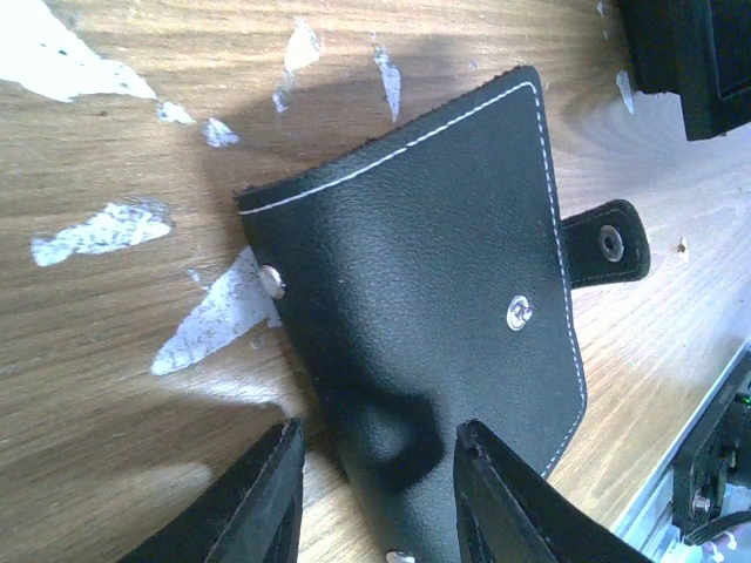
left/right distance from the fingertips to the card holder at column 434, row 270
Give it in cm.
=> right by 1.1 cm
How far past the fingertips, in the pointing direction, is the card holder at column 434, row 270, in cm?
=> 1.3 cm
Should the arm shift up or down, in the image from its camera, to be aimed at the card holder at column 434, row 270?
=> up
